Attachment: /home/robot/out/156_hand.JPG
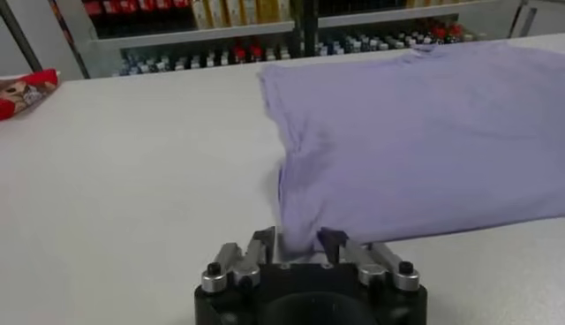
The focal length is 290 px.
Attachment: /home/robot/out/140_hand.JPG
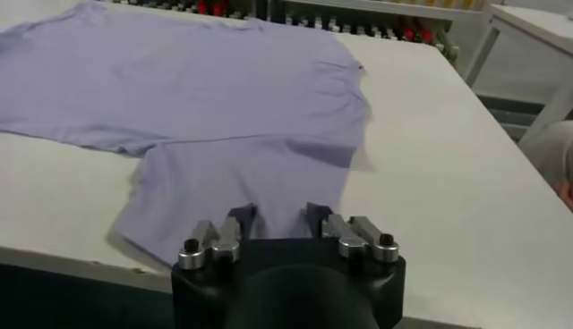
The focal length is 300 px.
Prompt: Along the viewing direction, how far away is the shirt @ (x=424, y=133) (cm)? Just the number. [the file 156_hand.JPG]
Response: 36.3

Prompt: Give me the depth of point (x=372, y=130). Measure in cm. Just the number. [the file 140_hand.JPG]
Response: 32.5

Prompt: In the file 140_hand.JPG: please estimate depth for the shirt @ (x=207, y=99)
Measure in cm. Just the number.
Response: 33.6

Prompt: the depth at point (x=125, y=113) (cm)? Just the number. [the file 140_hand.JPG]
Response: 30.1

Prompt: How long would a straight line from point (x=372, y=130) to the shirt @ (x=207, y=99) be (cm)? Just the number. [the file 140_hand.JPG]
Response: 18.8

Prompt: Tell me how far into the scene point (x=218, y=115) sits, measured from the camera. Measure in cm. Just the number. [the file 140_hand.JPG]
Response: 31.5

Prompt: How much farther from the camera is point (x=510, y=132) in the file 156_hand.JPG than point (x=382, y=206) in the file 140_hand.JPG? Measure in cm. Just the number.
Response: 10.9

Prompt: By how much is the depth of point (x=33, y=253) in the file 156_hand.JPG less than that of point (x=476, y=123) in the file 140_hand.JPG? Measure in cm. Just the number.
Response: 9.7

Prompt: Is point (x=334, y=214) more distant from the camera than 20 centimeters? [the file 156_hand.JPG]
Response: Yes

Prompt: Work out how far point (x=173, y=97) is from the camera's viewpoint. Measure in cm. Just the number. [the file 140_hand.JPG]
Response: 33.3

